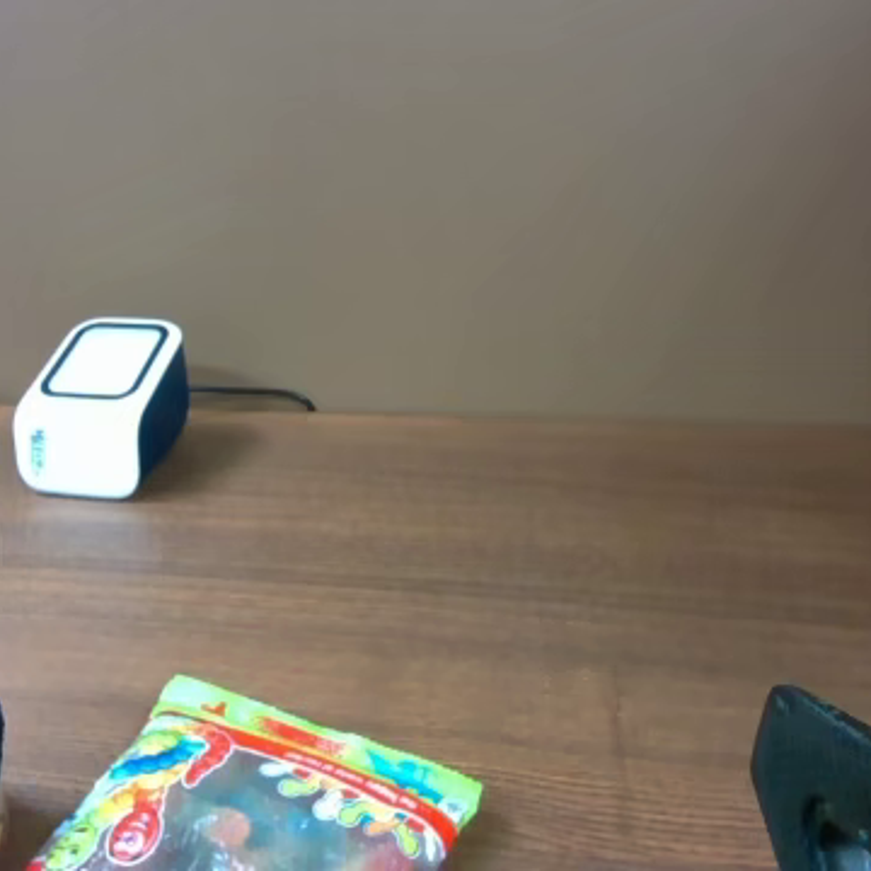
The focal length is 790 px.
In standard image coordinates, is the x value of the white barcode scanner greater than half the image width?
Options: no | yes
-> no
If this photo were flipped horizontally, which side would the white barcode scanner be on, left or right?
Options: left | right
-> right
